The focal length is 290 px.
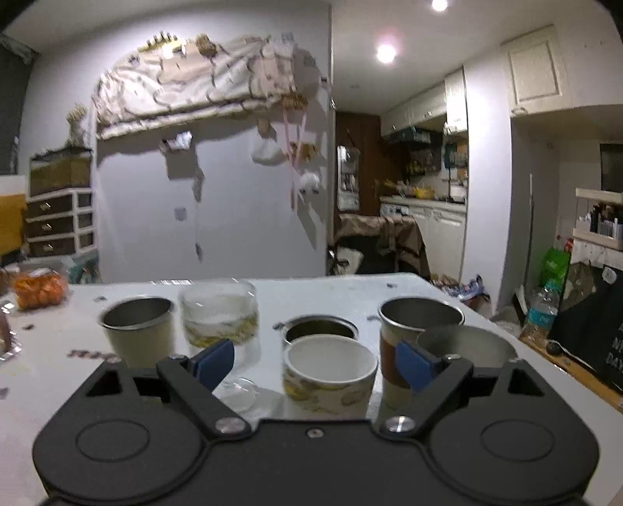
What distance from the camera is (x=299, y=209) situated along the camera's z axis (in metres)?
1.278

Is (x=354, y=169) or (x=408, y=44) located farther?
(x=354, y=169)

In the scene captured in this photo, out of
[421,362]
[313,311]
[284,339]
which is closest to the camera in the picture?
[421,362]

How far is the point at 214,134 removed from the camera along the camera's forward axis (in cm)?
112.1

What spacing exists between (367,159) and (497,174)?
2.101m

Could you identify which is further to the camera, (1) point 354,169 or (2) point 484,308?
(1) point 354,169

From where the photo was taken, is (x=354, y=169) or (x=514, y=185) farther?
(x=354, y=169)

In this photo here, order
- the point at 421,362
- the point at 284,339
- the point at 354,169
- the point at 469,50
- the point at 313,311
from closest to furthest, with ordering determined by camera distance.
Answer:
the point at 421,362 < the point at 284,339 < the point at 313,311 < the point at 469,50 < the point at 354,169

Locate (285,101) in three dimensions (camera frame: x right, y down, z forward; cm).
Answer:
(-14.2, -73.4, 109.9)

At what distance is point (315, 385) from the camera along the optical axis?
0.167m

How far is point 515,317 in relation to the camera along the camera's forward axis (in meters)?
1.530

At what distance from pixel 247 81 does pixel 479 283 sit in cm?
176.3

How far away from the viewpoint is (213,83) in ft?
3.362

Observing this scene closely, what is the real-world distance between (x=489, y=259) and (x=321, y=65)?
1.483 m

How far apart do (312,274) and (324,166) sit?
19.80 inches

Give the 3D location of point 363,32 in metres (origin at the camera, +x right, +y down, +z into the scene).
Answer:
(0.283, -1.474, 1.331)

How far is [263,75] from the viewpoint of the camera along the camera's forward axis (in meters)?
1.051

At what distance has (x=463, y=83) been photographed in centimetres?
159.0

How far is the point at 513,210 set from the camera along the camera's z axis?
139.5 centimetres

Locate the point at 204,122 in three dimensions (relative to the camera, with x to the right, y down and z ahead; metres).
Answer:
(-0.503, -0.659, 1.093)

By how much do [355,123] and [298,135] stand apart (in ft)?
8.011

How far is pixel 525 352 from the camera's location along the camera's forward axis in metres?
0.353

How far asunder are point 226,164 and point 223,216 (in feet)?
0.756
